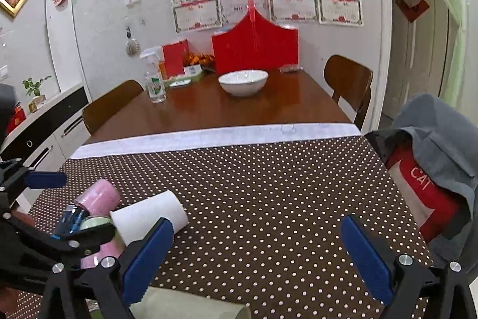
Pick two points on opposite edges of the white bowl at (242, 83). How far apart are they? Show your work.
Actual size: about 14.6 cm
Edges: (221, 86), (266, 80)
Size in the image = sqrt((266 - 221)^2 + (86 - 80)^2) = 45 px
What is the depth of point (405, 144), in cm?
48.0
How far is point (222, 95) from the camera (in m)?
0.680
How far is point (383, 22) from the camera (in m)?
0.906
